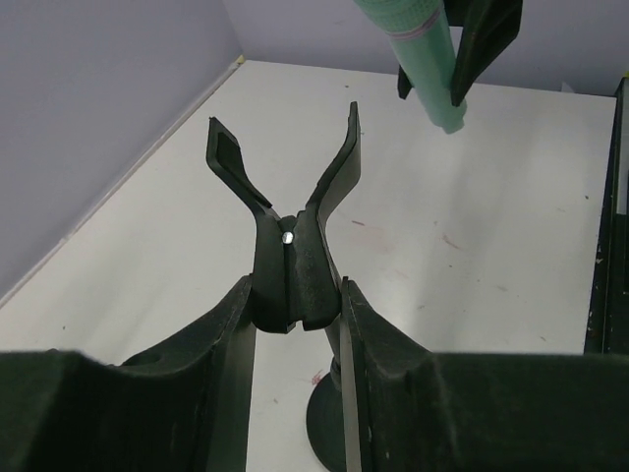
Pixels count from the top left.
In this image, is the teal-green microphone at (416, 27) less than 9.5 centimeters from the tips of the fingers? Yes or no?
No

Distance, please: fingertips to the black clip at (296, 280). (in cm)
2.5 centimeters from the fingertips.

